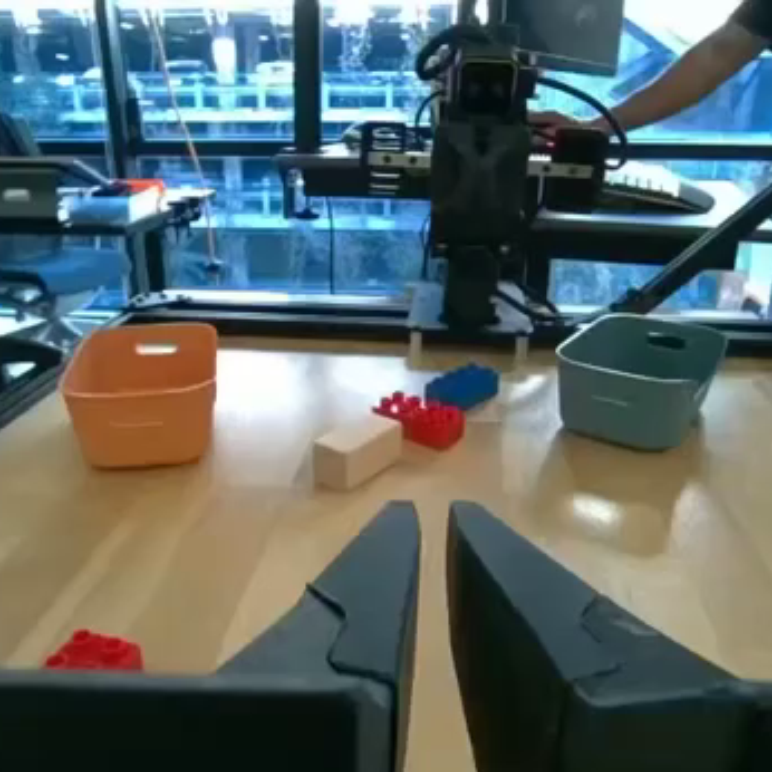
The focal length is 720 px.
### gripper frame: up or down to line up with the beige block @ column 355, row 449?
down

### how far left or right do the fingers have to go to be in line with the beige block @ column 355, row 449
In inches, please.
0.7 to the left

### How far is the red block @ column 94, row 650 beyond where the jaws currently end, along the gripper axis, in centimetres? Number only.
15.8

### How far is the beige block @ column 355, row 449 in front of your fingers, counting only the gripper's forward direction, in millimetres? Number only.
341

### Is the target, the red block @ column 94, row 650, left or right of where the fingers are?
left

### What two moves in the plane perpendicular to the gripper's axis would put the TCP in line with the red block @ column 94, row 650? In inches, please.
5.0 to the left, then 5.8 down

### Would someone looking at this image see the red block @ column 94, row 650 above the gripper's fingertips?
no

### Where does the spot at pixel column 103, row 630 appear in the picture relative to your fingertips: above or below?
below

